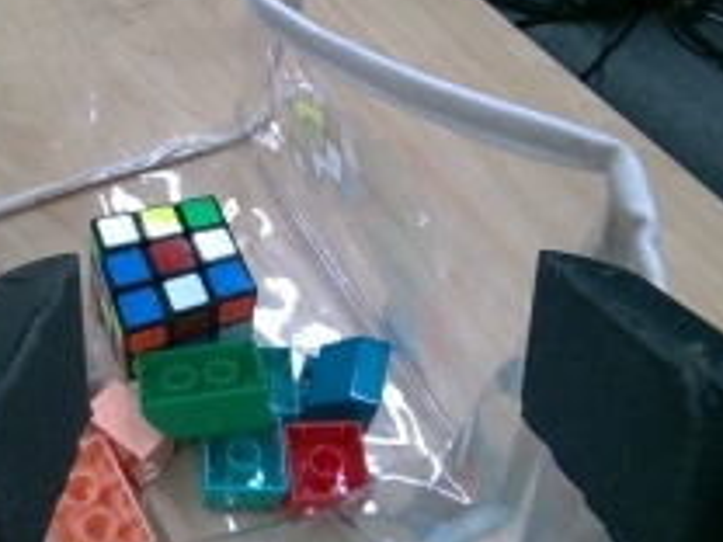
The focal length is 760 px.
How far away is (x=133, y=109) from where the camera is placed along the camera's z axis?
0.423 metres

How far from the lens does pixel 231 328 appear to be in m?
0.310

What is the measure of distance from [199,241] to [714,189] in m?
1.382

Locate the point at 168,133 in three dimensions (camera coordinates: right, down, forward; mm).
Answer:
(-110, -78, 417)

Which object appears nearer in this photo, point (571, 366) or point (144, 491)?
point (571, 366)

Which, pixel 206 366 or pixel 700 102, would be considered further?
pixel 700 102

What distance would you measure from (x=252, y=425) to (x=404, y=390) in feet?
0.281

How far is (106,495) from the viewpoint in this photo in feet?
0.894

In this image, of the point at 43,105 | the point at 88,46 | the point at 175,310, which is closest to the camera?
the point at 175,310

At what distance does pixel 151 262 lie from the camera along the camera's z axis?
29.4 cm

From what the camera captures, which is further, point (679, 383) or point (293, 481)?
point (293, 481)

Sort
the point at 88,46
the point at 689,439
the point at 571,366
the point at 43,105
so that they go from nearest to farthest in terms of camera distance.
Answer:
the point at 689,439
the point at 571,366
the point at 43,105
the point at 88,46

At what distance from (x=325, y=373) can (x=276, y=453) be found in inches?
1.67

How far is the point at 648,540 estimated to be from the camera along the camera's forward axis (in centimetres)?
8.2

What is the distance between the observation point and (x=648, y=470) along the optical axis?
82 millimetres

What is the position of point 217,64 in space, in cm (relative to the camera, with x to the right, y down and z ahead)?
(-9.0, -12.9, 46.1)

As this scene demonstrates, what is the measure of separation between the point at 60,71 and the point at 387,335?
0.824 ft

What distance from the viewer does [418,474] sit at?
33.0 cm

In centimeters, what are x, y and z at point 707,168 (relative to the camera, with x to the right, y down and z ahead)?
(63.6, -19.3, 152.1)

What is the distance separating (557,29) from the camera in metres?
1.715

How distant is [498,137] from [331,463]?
17.6cm

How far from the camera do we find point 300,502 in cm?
29.0

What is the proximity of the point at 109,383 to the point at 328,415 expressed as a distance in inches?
3.70
